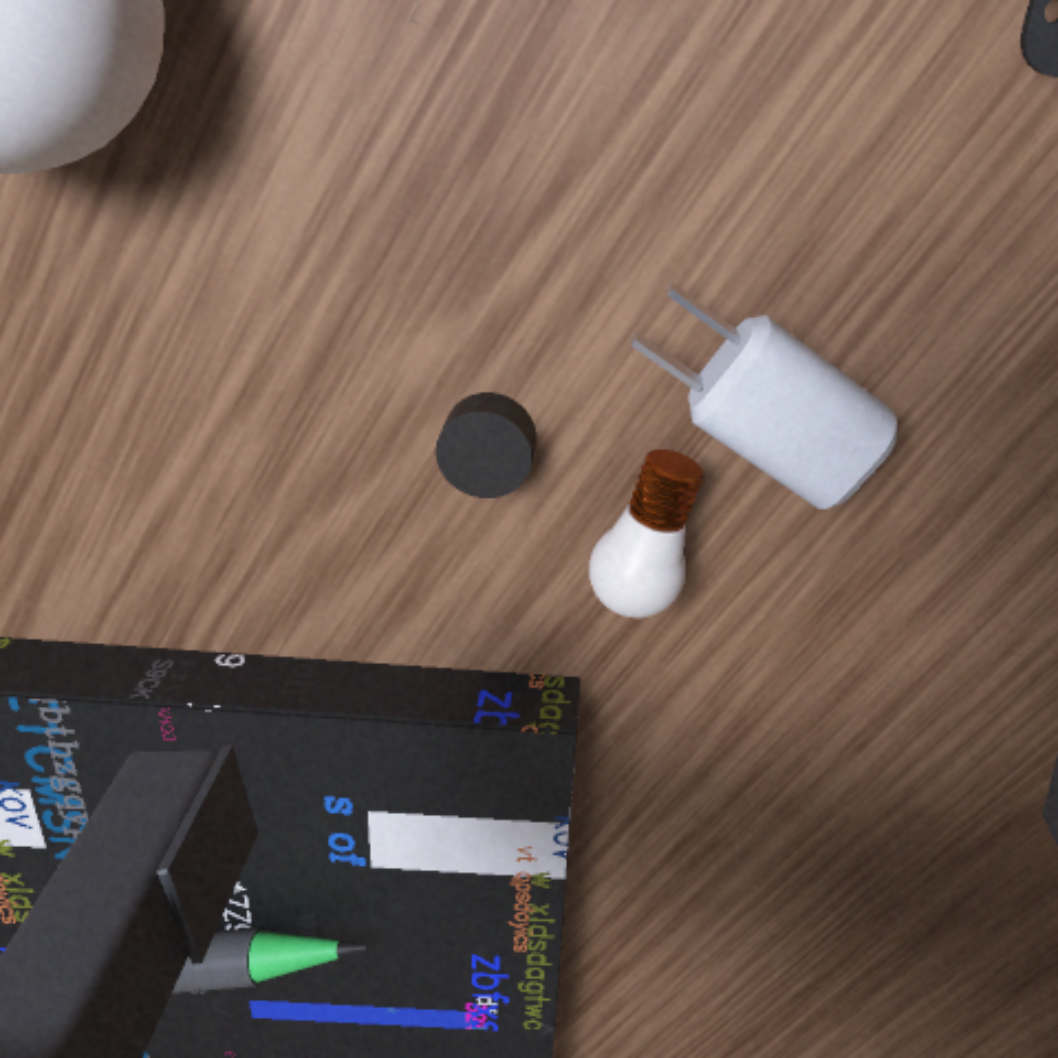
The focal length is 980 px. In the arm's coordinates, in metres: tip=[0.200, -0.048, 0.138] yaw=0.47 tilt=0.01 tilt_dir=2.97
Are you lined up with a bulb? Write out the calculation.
Bulb: pixel (649, 538)
Spot straight below the gripper: (647, 474)
Gap right in the image ≈ 0.000 m
Gap up in the image ≈ -0.013 m
Image right, in the arm's axes = (cos(yaw), sin(yaw)) = (cos(0.47), sin(0.47)) = (0.892, 0.453)
Image up, in the arm's axes = (-sin(yaw), cos(yaw)) = (-0.453, 0.892)
Move = gap right · image right + gap up · image up = 0.000 · (0.892, 0.453) + (-0.013) · (-0.453, 0.892) = (0.006, -0.012) m
Goal = tip + move = (0.200, -0.048) + (0.006, -0.012) = (0.206, -0.060) m
Length of the move = √(0.006² + (-0.012)²) = 0.013 m
Lined up (within 0.02 m)? 0.013 < 0.02, so yes
